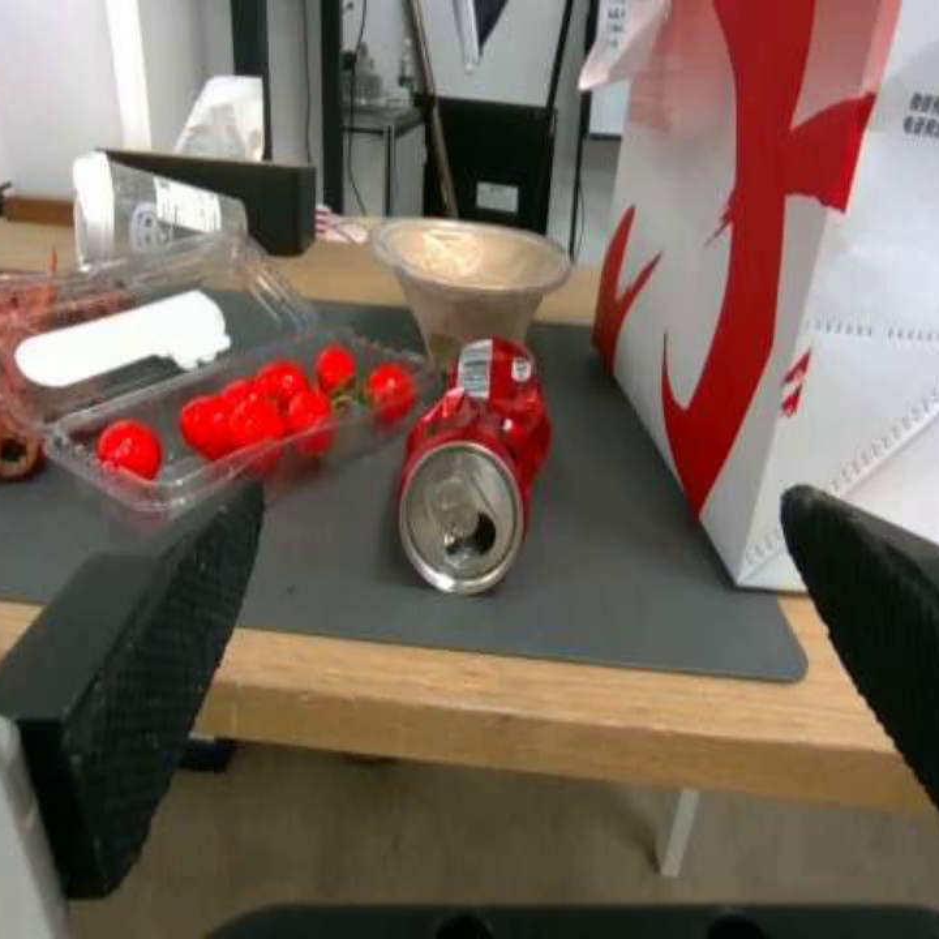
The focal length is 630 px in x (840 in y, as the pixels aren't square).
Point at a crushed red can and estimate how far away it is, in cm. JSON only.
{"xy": [475, 454], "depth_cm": 26.2}
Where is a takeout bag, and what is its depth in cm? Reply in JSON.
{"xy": [844, 288], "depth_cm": 24.8}
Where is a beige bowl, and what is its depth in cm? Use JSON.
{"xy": [501, 265], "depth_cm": 55.9}
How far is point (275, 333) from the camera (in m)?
0.443
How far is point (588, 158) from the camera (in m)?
2.616
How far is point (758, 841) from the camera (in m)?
1.157
